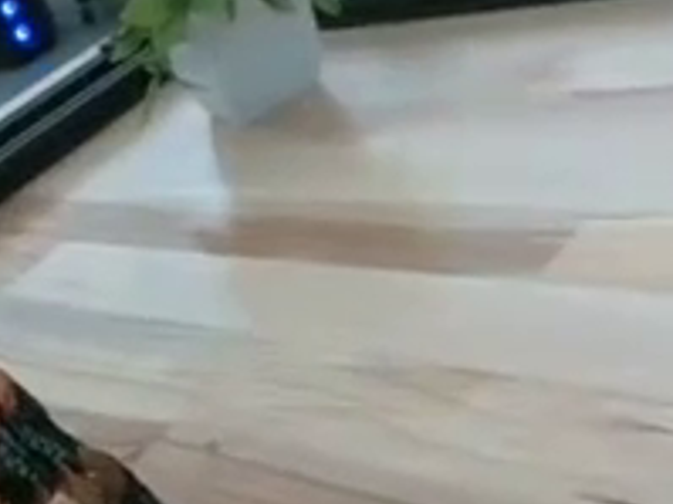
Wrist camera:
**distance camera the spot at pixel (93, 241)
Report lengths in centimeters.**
52.3 centimeters.

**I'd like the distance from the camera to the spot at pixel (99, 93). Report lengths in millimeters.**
681 millimeters.

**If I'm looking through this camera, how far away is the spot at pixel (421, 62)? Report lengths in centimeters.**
56.7 centimeters.

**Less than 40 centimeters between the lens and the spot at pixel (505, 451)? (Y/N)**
Y.

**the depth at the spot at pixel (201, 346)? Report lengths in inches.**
15.6 inches.

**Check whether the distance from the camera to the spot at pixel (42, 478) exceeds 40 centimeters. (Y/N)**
N.

